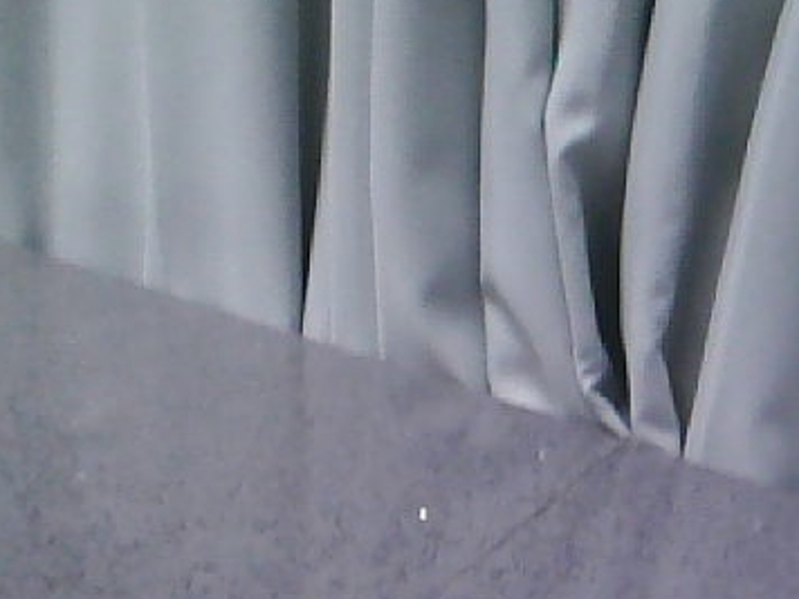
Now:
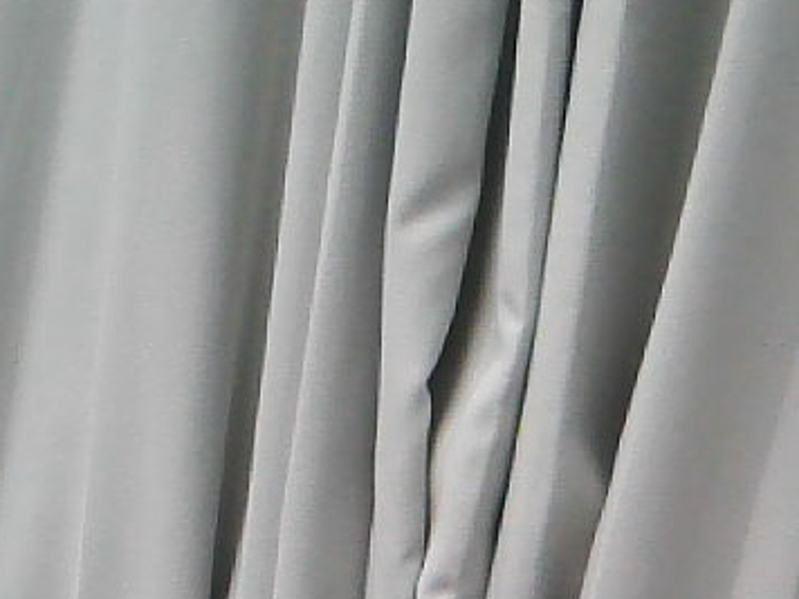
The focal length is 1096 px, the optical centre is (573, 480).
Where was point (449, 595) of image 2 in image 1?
[587, 123]
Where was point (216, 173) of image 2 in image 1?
out of view
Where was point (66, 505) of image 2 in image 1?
[124, 60]
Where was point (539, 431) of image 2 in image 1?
out of view
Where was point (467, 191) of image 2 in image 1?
out of view
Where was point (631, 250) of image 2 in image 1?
out of view
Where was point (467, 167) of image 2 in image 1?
out of view
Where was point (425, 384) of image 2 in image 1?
out of view
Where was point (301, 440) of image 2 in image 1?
out of view
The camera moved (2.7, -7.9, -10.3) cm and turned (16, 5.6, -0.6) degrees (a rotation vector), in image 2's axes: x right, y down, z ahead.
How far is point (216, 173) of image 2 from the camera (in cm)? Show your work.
Same point in image 1: out of view, so can't triangulate
Depth by eye ≈ 66.5 cm
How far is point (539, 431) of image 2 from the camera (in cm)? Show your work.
Same point in image 1: out of view, so can't triangulate
Depth by eye ≈ 58.5 cm
